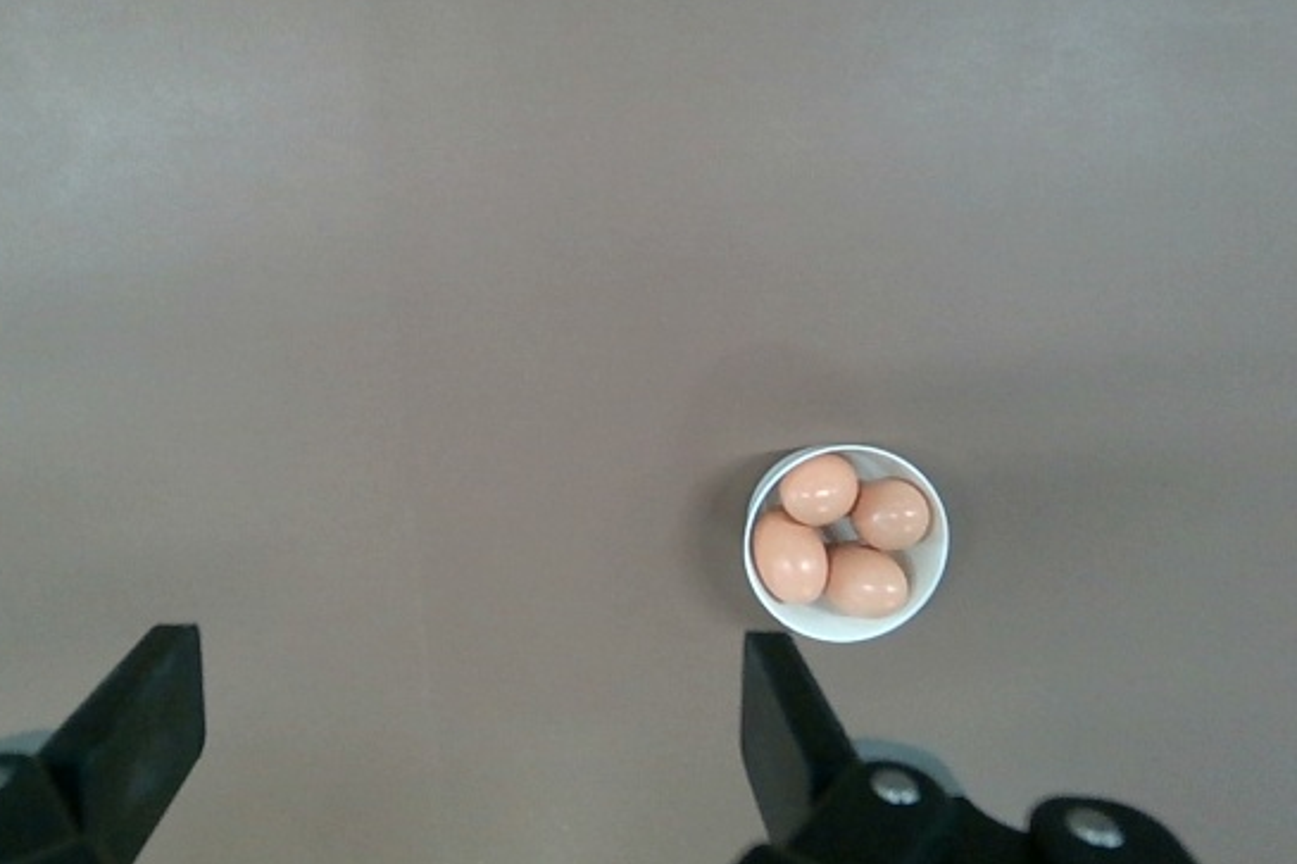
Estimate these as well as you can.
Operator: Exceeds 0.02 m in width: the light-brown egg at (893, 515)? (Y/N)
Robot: Y.
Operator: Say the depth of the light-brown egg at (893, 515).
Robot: 0.527 m.
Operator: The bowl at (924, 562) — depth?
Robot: 0.537 m.
